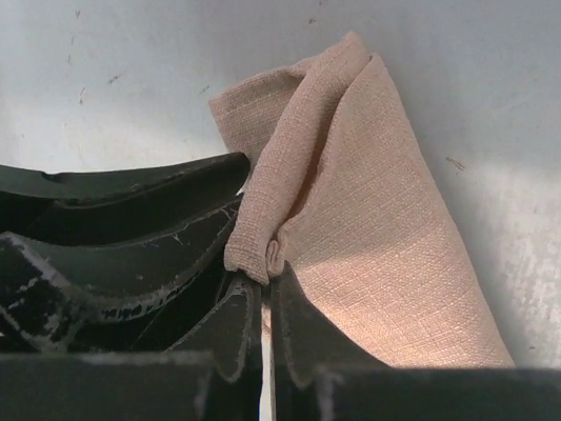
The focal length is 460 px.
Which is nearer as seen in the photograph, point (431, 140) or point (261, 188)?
point (261, 188)

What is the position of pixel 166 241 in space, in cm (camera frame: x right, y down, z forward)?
(-3.0, 0.8, 12.1)

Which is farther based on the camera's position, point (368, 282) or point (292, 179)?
point (368, 282)

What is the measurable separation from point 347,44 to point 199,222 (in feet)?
0.271

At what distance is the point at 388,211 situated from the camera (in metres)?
0.161

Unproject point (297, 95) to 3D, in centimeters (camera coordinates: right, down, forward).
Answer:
(0.6, -3.9, 15.4)

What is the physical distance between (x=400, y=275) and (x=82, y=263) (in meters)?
0.120

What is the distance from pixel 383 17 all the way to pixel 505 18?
0.129ft

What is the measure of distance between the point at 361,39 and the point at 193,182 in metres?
0.080

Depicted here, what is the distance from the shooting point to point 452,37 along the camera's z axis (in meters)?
0.152

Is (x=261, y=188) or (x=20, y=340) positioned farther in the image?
(x=261, y=188)

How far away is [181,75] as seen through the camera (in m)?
0.214

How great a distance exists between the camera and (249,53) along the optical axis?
192 mm

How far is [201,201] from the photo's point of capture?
163 millimetres

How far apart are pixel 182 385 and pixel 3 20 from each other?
30.9 centimetres

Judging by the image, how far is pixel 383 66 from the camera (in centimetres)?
15.9

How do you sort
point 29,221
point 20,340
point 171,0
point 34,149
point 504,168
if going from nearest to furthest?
point 20,340, point 29,221, point 504,168, point 171,0, point 34,149

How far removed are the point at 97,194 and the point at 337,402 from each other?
0.358 ft

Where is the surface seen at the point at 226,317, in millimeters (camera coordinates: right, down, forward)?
(-11, 22, 95)

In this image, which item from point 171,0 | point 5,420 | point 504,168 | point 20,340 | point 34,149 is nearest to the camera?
point 5,420

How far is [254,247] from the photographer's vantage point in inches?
4.93

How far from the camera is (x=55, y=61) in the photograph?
255 millimetres

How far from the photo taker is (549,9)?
13.7 centimetres
